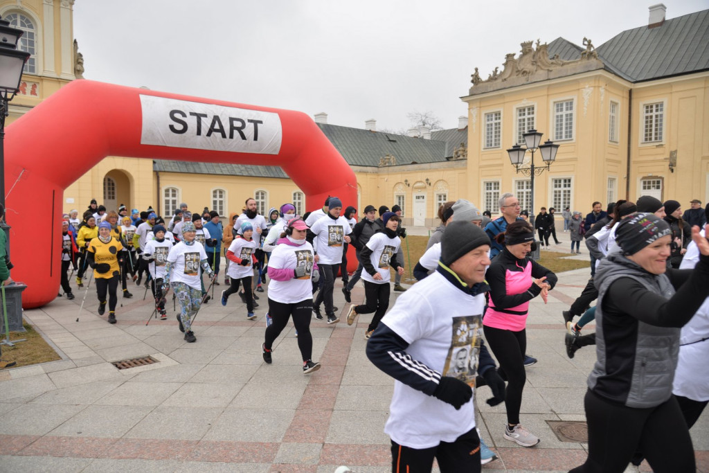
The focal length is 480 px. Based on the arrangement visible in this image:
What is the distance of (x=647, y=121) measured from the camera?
30328mm

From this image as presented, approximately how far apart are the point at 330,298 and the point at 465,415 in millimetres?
5952

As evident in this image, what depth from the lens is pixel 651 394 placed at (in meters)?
2.39

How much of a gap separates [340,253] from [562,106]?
26871mm

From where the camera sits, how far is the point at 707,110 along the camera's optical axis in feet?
90.1

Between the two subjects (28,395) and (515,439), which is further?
(28,395)

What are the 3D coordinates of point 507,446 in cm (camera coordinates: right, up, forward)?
(124, -170, 390)

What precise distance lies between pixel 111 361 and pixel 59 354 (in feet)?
2.84

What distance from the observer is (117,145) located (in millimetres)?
10523

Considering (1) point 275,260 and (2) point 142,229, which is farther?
(2) point 142,229

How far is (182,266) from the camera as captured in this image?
738 cm

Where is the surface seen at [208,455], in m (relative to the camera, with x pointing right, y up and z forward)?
(-1.16, -1.74, 3.83)

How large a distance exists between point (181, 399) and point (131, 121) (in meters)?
7.37

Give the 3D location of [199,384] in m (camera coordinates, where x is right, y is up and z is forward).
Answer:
(-1.76, -1.67, 5.47)

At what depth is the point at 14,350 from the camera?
6.73 meters

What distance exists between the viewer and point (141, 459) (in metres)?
3.78

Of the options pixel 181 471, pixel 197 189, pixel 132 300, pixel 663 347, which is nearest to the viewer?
pixel 663 347

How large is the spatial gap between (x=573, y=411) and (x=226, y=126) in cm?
978

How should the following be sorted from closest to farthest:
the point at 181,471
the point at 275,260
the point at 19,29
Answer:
the point at 181,471 → the point at 275,260 → the point at 19,29

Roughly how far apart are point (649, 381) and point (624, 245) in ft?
2.23

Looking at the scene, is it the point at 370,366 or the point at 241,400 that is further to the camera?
the point at 370,366

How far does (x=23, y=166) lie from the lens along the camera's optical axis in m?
8.93

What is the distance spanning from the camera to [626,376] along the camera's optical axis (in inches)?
95.4
